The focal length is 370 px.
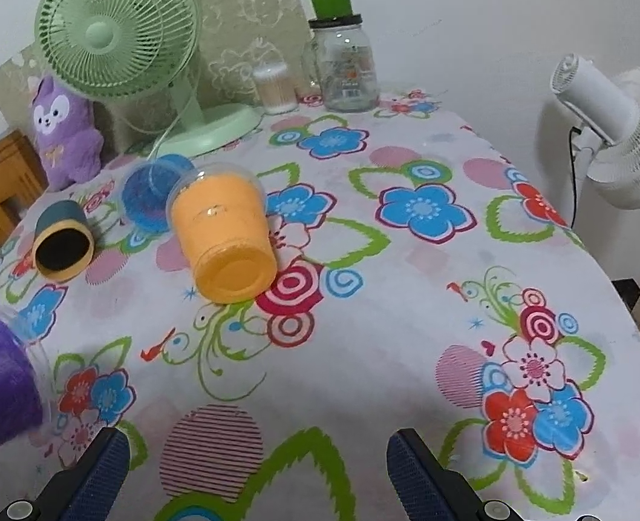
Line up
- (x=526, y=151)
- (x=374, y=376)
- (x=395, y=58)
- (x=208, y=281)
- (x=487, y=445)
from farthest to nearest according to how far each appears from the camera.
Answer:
(x=526, y=151)
(x=395, y=58)
(x=208, y=281)
(x=374, y=376)
(x=487, y=445)

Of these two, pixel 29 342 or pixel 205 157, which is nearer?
pixel 29 342

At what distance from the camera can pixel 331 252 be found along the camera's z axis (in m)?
0.270

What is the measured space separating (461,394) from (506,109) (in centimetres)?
67.4

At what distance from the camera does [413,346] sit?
200mm

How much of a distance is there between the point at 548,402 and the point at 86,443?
0.883ft

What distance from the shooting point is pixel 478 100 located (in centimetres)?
63.0

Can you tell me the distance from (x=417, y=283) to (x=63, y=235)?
0.372 meters

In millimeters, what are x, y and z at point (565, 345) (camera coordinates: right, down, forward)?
(148, 41, 183)

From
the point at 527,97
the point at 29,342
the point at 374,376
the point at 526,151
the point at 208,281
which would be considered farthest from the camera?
the point at 526,151

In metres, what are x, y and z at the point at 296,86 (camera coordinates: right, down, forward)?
(-0.028, -0.302, 0.594)

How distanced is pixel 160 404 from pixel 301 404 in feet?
0.280

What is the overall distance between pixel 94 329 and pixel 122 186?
13.5cm

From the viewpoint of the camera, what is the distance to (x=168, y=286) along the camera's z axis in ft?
0.895

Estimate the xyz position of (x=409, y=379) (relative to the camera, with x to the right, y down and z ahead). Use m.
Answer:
(0.048, 0.060, 0.184)

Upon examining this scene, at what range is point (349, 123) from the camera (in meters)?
0.469

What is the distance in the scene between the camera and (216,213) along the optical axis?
22.9cm

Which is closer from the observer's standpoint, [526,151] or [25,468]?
[25,468]

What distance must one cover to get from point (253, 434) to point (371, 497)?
0.068 m

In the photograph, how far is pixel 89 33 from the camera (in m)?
0.310

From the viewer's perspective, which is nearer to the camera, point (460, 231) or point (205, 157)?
point (460, 231)

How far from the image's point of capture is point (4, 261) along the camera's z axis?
399 millimetres

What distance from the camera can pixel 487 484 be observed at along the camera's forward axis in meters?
0.135
